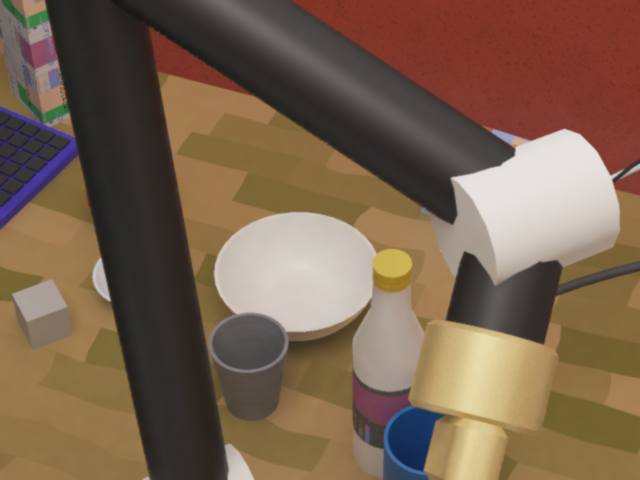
the camera and the cup located at x=249, y=352 less than 3 metres apart?
(a) No (b) Yes
(b)
Quick one: the surface at x=90, y=203 or the bowl located at x=297, y=272, which is farther out from the camera?
(a) the bowl located at x=297, y=272 (b) the surface at x=90, y=203
(a)
What's the distance from my viewpoint to the bottle located at x=384, y=357?
(a) 1.30 metres (b) 0.12 metres (c) 0.27 metres (d) 0.59 metres
(a)
Looking at this photo, what's the depth of the block located at x=42, y=314?
(a) 1.49 metres (b) 2.92 metres
(a)
Next: depth of the surface at x=51, y=61 minus depth of the surface at x=134, y=316.
(a) 0.30 metres (b) 0.61 metres
(b)
is the surface at x=229, y=471 closer than 0.7 metres to the camera
(a) Yes (b) No
(b)
